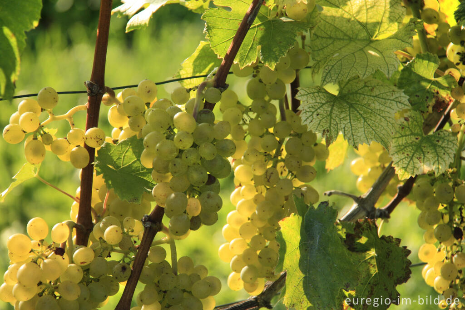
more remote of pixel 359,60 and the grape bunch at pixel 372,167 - the grape bunch at pixel 372,167
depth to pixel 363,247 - 485 mm
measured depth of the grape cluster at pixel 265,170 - 496 mm
